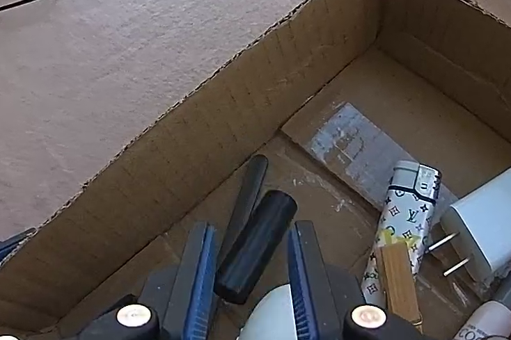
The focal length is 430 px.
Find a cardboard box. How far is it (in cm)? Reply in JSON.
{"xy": [386, 69], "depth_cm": 23.7}
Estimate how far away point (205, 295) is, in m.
0.088
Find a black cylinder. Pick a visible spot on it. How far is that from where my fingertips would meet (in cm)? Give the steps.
Where the fingertips would meet: at (254, 243), depth ≈ 12.9 cm
Black cylinder: at (242, 266), depth ≈ 18.1 cm
Ahead = object depth - fingertip depth = 18.1 - 12.9 = 5.2 cm
Right of the fingertips ≈ -0.5 cm
Down from the fingertips ≈ 2.6 cm
Distance = √(ahead² + right² + down²) = √(5.2² + (-0.5)² + 2.6²) = 5.8 cm
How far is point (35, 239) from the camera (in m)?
0.158
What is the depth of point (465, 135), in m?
0.208
